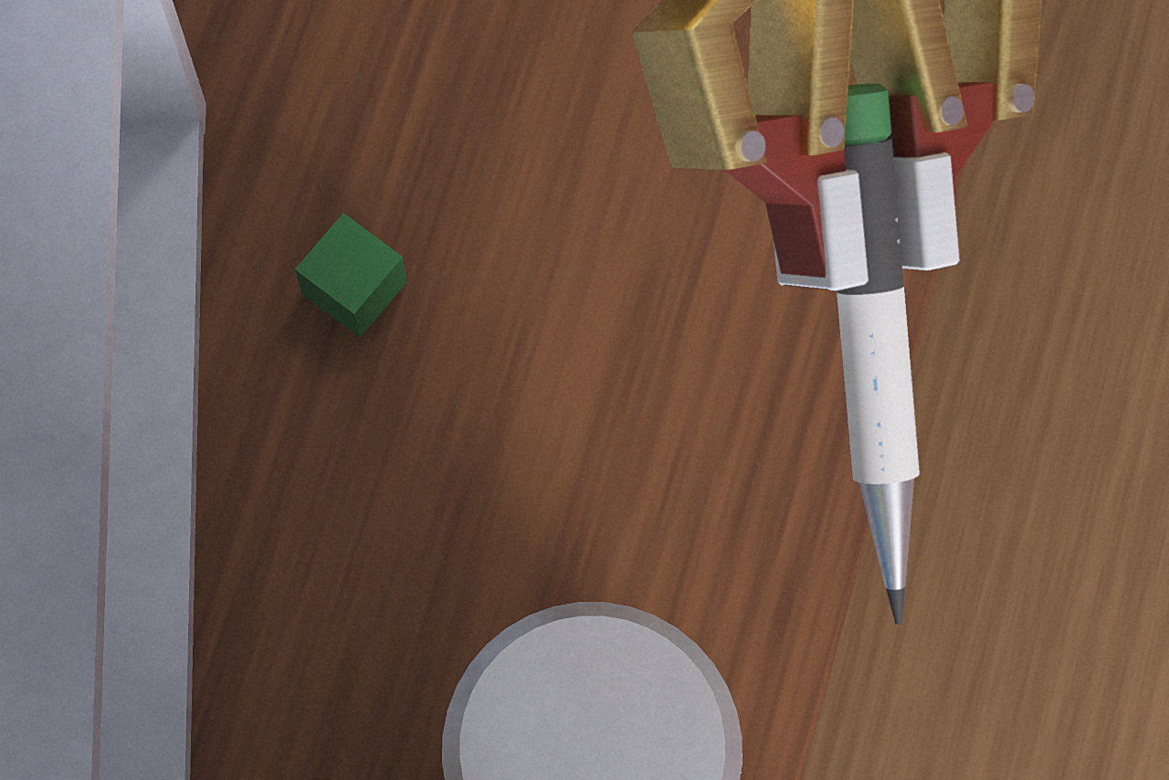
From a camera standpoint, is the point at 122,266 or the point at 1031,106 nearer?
the point at 1031,106

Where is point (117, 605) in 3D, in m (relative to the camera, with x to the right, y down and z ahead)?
(-0.124, 0.057, 0.670)

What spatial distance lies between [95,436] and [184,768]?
14.6cm

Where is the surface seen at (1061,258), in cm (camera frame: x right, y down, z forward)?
(29.4, -8.1, 155.1)

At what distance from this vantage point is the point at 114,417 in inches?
26.98

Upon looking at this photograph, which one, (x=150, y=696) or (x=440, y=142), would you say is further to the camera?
(x=440, y=142)

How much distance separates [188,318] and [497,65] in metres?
0.117

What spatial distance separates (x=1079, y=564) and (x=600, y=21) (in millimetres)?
842

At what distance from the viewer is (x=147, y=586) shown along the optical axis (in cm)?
67.2

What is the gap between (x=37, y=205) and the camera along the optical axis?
21.95 inches

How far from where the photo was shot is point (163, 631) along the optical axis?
668 millimetres

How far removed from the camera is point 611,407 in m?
0.698

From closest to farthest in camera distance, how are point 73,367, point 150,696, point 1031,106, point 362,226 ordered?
point 1031,106
point 73,367
point 150,696
point 362,226

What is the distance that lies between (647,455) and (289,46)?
0.525ft

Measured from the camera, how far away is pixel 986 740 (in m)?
1.463

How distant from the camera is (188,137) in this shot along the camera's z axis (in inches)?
27.94

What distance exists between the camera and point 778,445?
69.5 cm
